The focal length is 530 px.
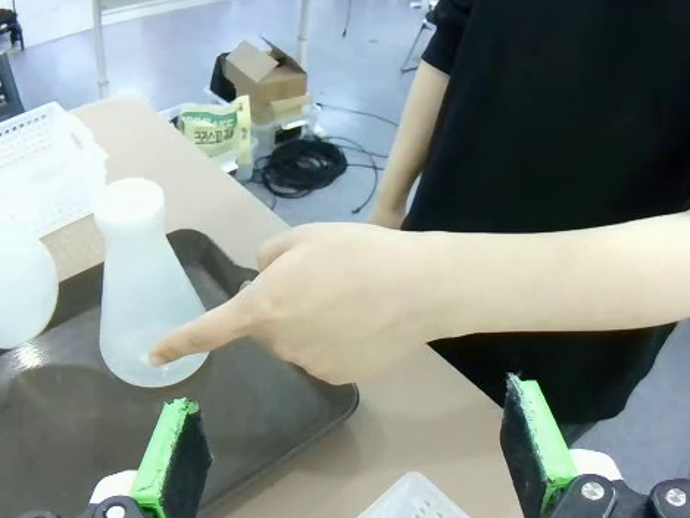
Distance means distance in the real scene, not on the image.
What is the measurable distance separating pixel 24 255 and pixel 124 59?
3.205m

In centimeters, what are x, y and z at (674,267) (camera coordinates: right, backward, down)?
(19.8, -27.9, 0.3)

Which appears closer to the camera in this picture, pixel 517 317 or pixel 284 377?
pixel 517 317

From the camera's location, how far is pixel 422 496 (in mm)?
331

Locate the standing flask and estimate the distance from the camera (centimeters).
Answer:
[143,305], 39.0 centimeters

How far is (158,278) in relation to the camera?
38.6cm

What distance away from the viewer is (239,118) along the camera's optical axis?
1824mm

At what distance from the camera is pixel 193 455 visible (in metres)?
0.126

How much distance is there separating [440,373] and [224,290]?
0.748 feet

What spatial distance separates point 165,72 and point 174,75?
7.9cm

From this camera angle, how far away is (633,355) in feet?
1.544

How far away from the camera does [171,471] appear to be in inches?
4.30

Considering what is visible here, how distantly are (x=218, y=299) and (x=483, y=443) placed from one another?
287 mm

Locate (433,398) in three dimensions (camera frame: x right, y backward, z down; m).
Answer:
(0.079, -0.465, 0.124)

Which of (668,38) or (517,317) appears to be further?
(668,38)

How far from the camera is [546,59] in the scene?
0.394 metres

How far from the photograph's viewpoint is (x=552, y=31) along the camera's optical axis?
0.381 meters

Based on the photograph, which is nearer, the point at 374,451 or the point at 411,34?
the point at 374,451
